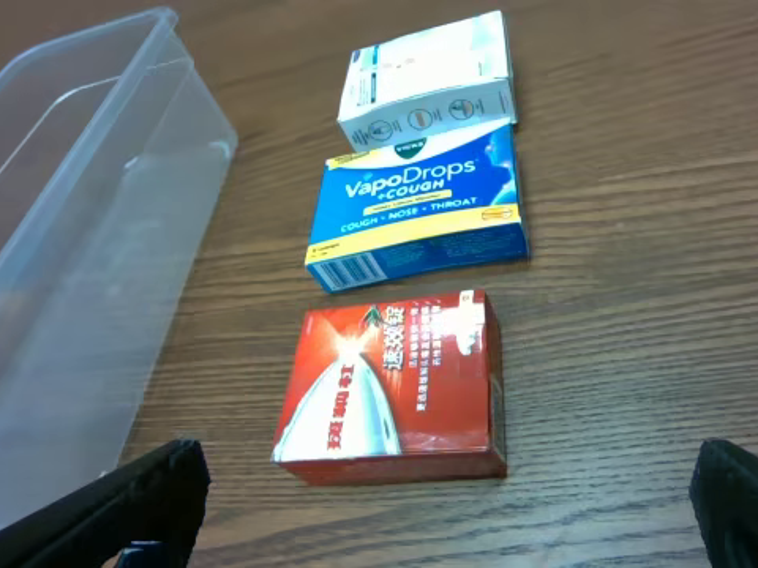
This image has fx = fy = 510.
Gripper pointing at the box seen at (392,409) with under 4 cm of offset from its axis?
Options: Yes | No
No
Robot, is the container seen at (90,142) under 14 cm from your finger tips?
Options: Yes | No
No
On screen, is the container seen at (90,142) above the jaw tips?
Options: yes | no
yes
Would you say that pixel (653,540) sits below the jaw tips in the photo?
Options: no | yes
yes
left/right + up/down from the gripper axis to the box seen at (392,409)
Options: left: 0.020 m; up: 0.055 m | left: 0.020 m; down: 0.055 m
left: 0.020 m; down: 0.055 m
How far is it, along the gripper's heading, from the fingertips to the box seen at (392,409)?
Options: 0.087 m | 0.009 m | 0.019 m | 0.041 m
0.087 m
